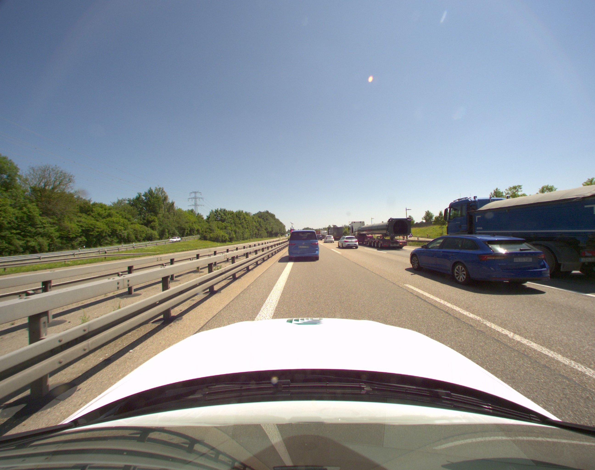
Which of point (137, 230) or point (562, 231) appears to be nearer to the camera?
point (562, 231)

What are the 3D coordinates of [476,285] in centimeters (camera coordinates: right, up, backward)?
(484, -141, -616)

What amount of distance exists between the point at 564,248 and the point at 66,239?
57.9 metres

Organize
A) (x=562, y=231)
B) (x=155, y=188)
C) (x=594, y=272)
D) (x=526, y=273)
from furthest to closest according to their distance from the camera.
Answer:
(x=155, y=188) > (x=594, y=272) > (x=562, y=231) > (x=526, y=273)

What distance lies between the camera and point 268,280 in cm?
765

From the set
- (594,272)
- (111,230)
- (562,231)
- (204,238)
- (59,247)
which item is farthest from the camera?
(204,238)

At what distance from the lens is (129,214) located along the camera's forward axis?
63001 mm

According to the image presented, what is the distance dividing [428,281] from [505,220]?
15.8 feet

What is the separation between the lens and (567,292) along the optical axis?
5451 millimetres

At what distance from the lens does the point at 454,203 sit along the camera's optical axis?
12064 mm

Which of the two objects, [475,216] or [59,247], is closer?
[475,216]

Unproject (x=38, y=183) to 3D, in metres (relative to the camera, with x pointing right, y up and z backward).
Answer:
(-42.30, 8.03, -35.78)

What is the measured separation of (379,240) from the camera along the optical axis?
24.6 m

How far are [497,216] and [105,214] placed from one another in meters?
64.2

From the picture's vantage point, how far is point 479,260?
232 inches

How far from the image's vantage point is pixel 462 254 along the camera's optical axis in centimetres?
650

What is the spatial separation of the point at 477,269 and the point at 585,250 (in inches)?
143

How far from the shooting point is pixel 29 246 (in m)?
31.8

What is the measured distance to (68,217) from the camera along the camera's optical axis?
3906 centimetres

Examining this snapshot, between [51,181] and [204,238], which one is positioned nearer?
[51,181]

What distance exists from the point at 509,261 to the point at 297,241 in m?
9.17

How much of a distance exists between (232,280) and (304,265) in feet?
14.1

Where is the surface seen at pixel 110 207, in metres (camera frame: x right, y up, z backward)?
(-45.41, 6.13, -52.94)
